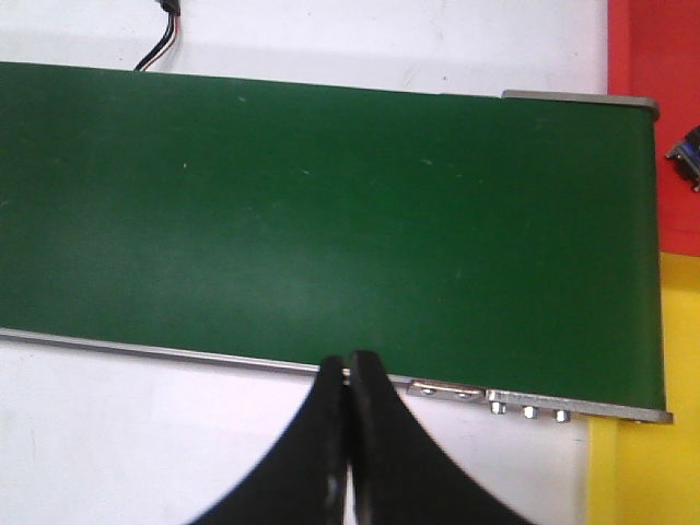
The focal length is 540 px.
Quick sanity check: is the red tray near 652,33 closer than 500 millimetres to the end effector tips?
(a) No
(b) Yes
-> b
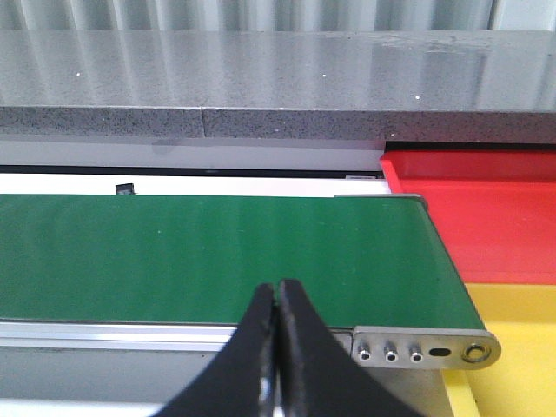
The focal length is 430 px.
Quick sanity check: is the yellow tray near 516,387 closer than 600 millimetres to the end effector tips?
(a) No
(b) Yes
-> b
